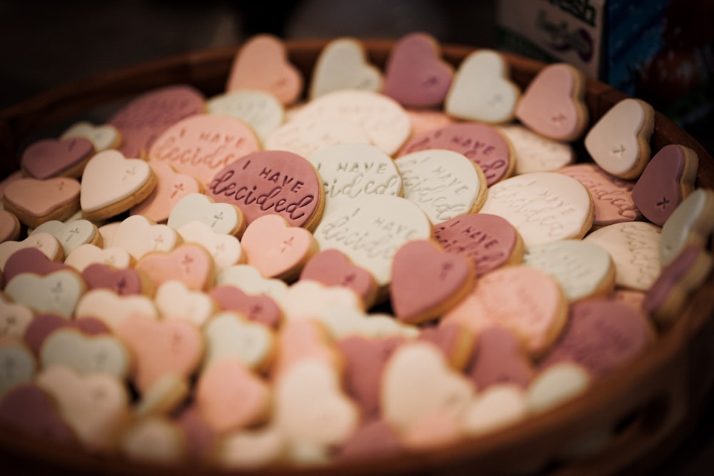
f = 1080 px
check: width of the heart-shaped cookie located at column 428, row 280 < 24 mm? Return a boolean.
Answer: false
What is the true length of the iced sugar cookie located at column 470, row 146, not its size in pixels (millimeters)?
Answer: 62
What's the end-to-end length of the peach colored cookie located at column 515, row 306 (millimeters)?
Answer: 62
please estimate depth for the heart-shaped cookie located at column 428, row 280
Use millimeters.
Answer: 559
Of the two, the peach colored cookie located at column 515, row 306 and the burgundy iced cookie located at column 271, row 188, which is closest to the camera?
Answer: peach colored cookie
